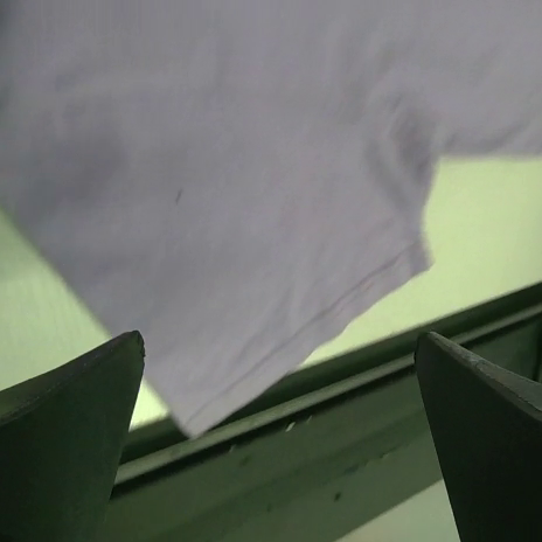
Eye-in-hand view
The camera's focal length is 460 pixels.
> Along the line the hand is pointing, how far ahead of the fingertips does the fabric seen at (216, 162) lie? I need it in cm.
about 10.5 centimetres
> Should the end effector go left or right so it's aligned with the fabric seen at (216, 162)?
left
